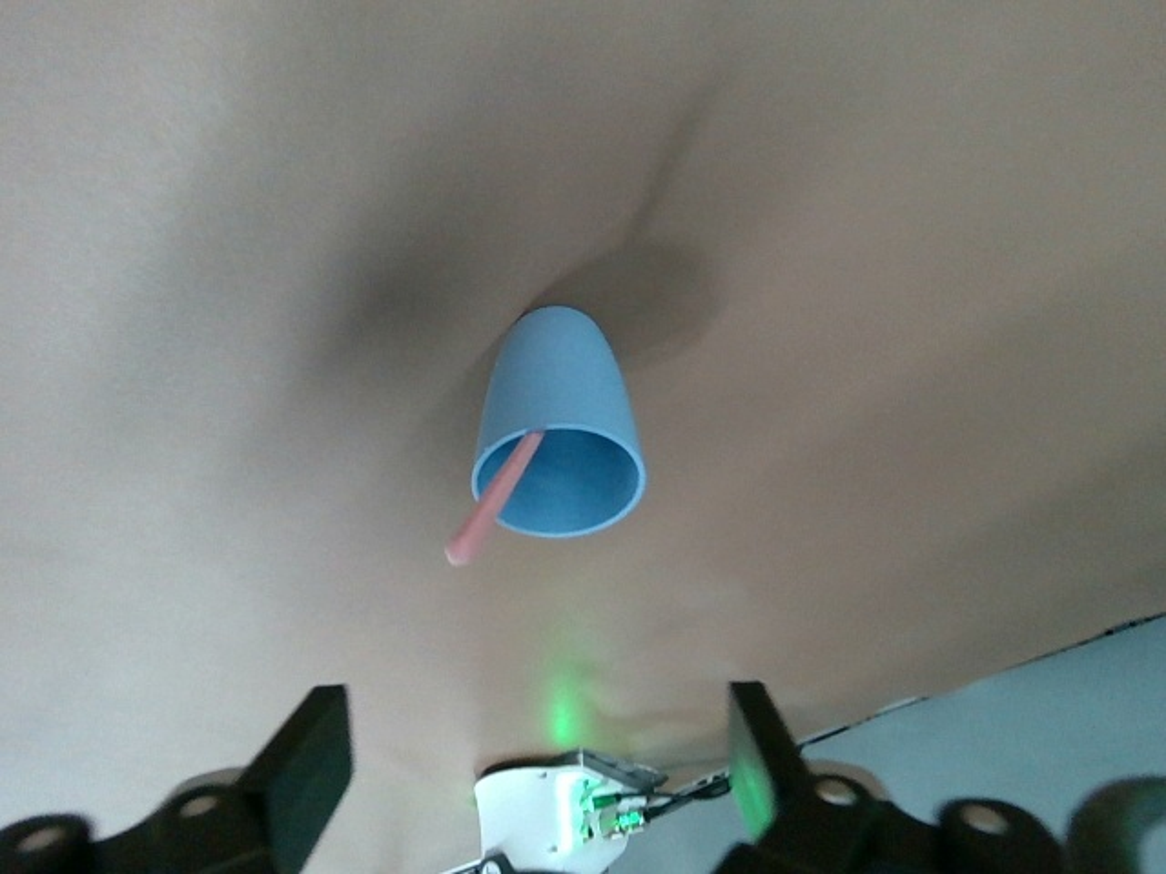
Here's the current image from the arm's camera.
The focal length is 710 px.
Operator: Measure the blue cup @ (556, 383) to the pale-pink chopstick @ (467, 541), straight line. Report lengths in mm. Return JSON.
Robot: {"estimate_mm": 82}
